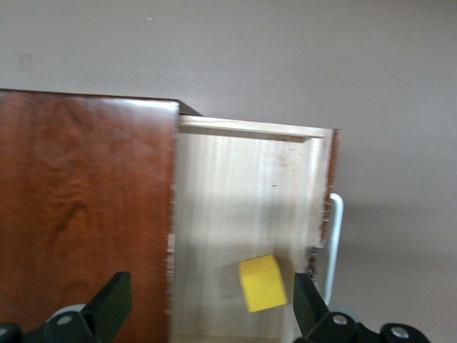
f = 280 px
Report the yellow block's offset above or below the gripper's aim line in the gripper frame.
Down: 0.093 m.
How far should you strafe to line up with the yellow block?
Right: 0.050 m.
Find the distance between the yellow block and the camera.
0.347 m.
